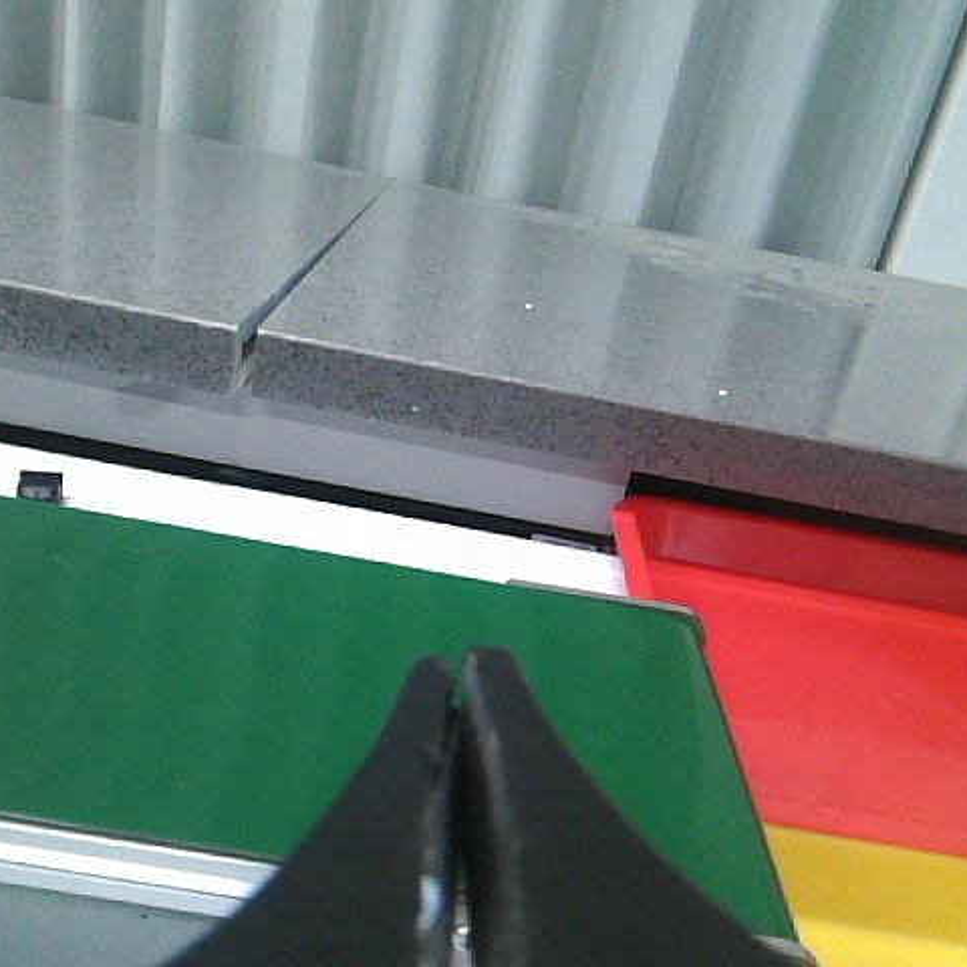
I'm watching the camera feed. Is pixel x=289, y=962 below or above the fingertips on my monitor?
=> below
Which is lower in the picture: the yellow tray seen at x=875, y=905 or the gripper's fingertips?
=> the yellow tray seen at x=875, y=905
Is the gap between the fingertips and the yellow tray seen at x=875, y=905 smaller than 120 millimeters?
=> nope
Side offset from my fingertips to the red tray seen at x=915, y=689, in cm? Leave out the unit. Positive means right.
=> 22
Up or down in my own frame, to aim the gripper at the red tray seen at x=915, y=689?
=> down
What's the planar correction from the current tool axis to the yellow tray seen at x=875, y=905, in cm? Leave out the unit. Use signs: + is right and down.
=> (14, 19)
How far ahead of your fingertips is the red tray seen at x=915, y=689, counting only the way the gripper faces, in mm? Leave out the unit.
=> 325
